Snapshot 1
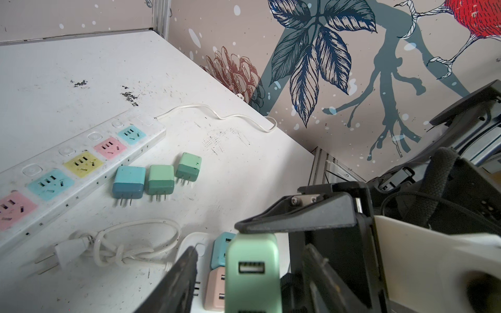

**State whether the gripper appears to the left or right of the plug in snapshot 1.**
right

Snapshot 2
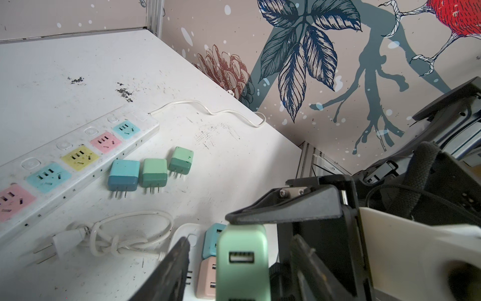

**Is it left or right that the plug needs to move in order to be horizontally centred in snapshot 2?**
right

